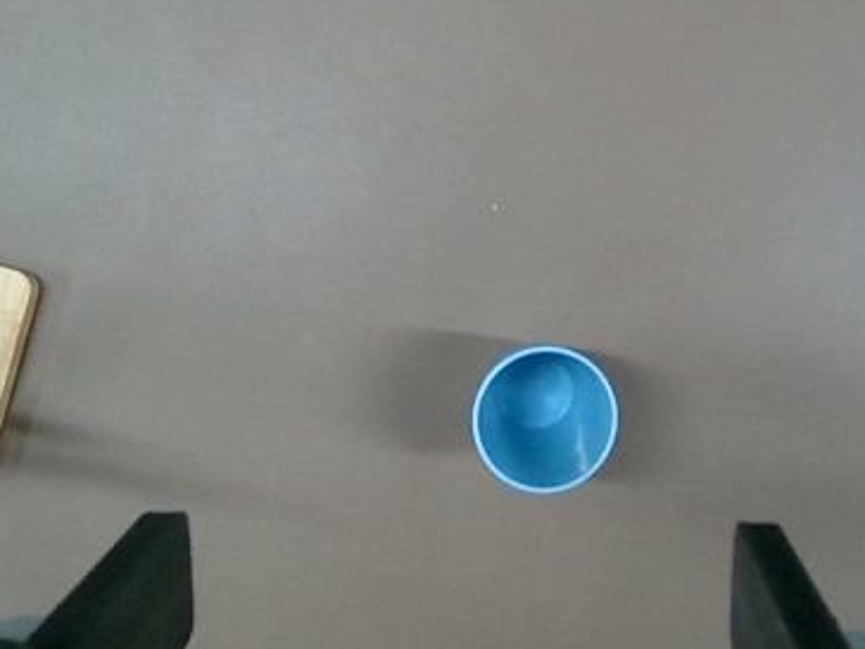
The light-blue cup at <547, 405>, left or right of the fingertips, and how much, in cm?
right by 2.7 cm
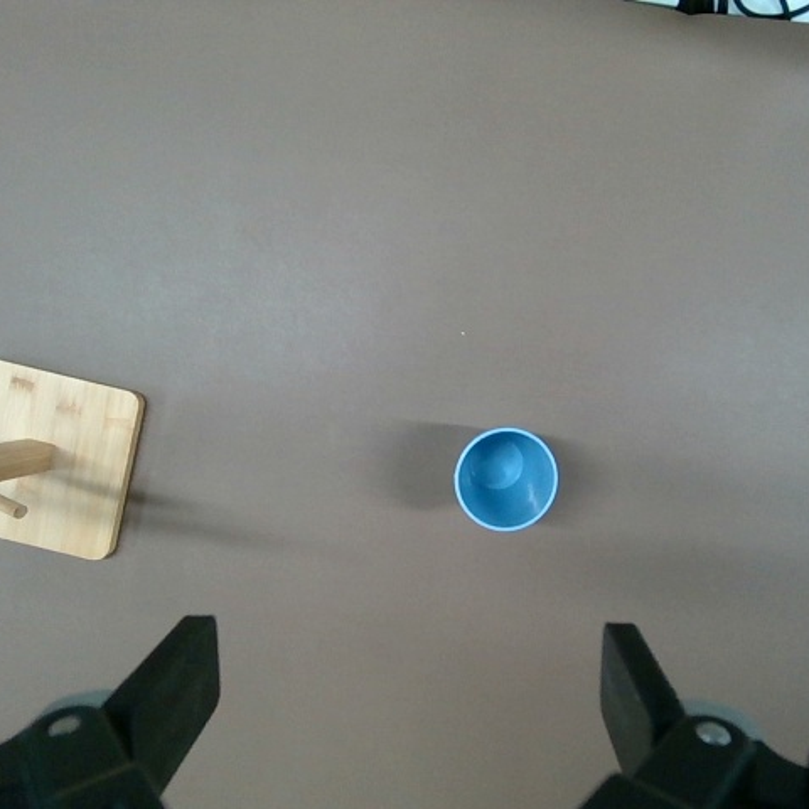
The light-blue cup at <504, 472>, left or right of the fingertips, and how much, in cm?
right by 5.8 cm
